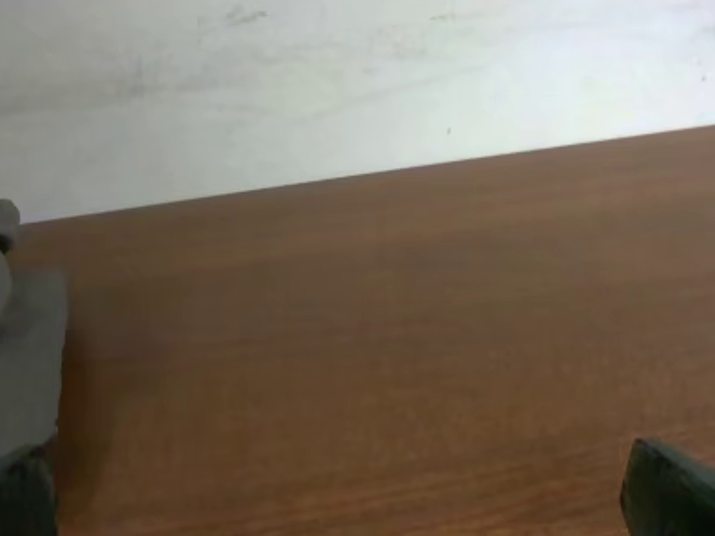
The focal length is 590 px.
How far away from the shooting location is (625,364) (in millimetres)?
345

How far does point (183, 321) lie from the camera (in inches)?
17.04

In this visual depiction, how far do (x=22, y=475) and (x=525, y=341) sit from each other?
1.076 feet

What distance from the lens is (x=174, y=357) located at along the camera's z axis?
1.306ft

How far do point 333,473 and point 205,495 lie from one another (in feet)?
0.22

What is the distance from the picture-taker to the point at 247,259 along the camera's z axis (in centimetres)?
49.9

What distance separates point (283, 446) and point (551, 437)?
0.465ft

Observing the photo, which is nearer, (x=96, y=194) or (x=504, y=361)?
(x=504, y=361)

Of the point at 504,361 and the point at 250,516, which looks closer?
the point at 250,516

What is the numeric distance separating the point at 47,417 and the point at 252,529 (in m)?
0.13

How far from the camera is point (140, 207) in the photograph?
62.0cm

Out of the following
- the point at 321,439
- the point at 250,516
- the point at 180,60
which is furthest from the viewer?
the point at 180,60

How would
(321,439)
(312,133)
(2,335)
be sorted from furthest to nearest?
(312,133), (2,335), (321,439)

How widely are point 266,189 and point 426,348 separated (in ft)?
1.03

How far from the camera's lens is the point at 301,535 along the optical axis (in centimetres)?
27.3

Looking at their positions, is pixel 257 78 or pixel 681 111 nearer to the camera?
pixel 257 78

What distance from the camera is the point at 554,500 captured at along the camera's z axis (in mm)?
275

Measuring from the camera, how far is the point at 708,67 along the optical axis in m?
0.60

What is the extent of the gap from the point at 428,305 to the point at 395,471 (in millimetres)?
145

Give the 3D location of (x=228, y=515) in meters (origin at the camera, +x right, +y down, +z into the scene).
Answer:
(-0.063, 0.121, 0.286)

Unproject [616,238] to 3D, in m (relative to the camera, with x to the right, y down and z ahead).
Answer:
(0.203, -0.024, 0.464)

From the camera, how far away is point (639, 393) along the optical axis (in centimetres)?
32.5

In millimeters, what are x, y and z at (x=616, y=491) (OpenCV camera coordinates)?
(120, 104, 275)
